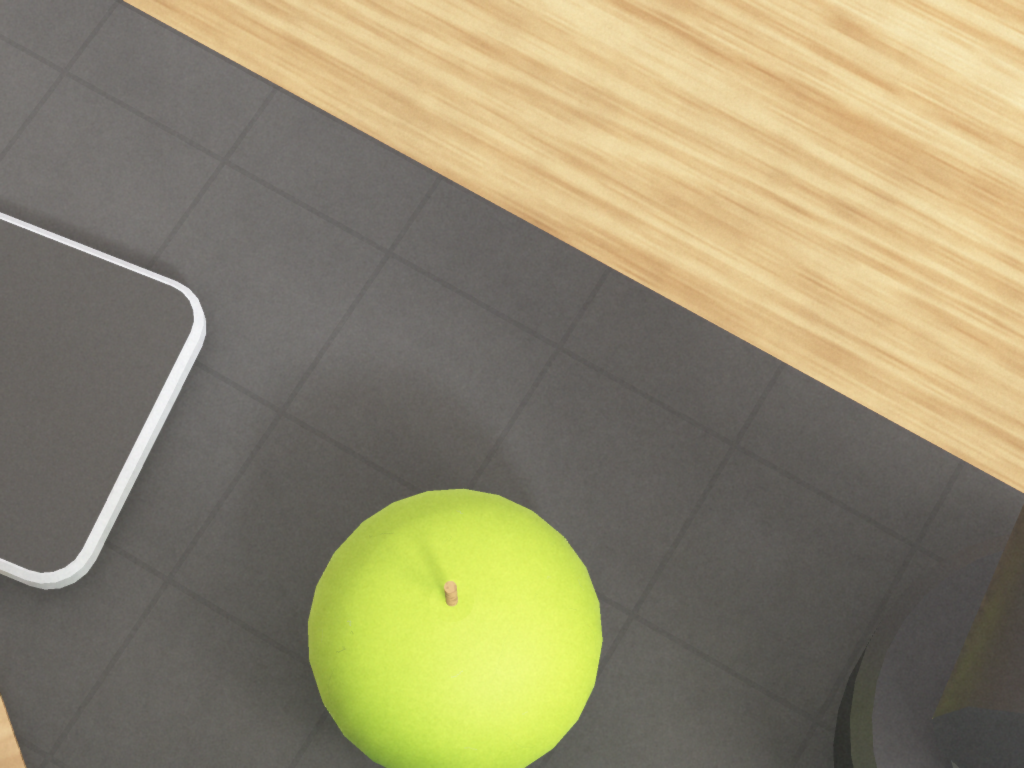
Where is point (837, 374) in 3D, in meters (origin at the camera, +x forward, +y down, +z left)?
(1.259, -0.005, -0.177)

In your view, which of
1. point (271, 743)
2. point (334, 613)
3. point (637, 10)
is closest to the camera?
point (334, 613)

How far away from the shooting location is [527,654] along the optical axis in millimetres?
463

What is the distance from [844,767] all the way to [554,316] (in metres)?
0.128

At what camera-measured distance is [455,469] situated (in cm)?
53.3

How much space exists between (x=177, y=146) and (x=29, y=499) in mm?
97

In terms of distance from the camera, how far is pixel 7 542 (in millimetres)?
516

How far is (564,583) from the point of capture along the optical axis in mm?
473

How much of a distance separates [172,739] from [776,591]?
139 millimetres

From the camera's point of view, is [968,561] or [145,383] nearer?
[968,561]

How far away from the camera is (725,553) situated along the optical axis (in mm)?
525

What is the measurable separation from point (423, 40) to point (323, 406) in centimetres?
81.8

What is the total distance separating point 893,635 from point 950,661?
0.013m

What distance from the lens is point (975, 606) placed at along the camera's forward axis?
48.5 cm

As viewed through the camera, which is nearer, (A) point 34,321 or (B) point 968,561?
(B) point 968,561

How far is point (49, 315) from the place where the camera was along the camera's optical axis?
21.05 inches

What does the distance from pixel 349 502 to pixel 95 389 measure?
0.063 metres

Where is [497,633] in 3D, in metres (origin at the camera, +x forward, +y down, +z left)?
(0.462, 0.050, 0.003)

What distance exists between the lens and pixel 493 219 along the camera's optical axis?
555mm

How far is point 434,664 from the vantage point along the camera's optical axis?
0.460 meters

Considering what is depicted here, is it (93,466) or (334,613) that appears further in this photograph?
(93,466)

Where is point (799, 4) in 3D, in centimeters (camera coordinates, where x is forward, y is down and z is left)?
(133.9, -21.9, -16.6)

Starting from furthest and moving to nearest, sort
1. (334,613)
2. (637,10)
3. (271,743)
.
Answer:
(637,10) → (271,743) → (334,613)
